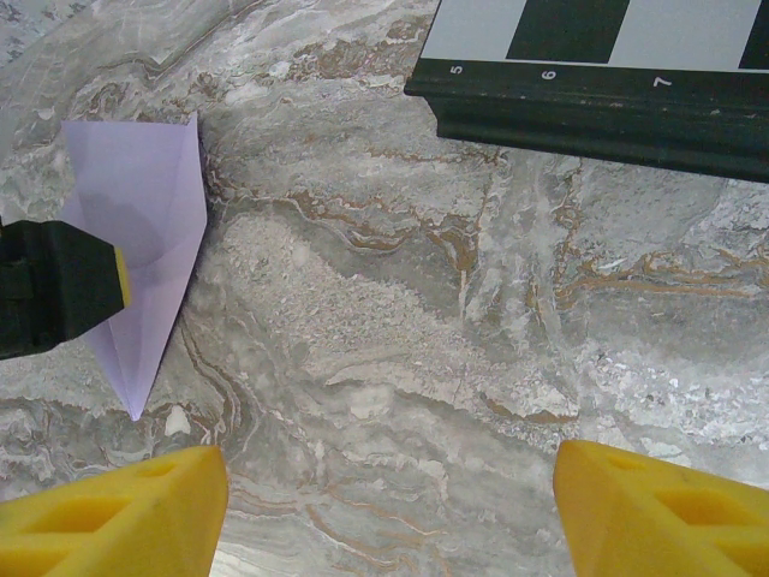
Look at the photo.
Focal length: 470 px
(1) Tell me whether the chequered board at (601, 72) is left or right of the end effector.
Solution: Right for the chequered board at (601, 72).
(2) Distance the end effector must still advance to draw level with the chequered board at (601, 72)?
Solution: 0.117 m more.
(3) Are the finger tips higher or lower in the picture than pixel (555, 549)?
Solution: The finger tips are higher in the picture.
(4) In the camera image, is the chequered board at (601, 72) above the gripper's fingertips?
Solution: Yes.
